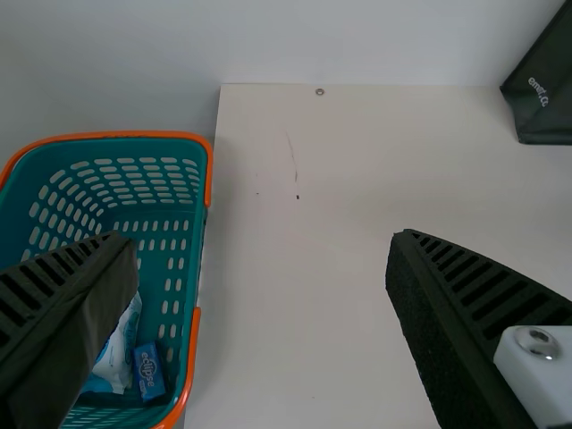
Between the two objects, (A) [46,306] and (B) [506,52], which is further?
(B) [506,52]

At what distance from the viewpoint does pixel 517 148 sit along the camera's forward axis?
546mm

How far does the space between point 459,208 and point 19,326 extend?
0.524 meters

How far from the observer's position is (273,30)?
0.508 m

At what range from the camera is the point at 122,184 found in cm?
58.2

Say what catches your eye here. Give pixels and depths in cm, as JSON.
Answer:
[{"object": "white-and-blue packet", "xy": [117, 358], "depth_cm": 48.6}, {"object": "small blue box", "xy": [150, 372], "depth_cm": 50.2}, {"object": "basket", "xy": [117, 136], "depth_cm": 49.9}]

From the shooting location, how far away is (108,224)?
630 millimetres

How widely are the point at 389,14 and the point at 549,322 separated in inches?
20.30

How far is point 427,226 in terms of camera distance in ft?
1.588

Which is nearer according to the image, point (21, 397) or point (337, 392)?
point (21, 397)

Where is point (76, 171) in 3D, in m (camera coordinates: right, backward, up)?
(-0.322, -0.532, 0.058)

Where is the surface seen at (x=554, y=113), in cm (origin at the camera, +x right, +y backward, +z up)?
(39.3, -50.5, 14.0)

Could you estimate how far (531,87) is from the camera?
20.81 inches

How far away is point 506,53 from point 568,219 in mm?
270

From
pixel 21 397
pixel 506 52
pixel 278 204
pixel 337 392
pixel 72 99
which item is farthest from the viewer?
pixel 72 99

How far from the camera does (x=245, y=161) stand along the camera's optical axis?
52.9 cm

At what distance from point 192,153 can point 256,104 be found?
14.7 cm

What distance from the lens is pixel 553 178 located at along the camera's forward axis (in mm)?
523
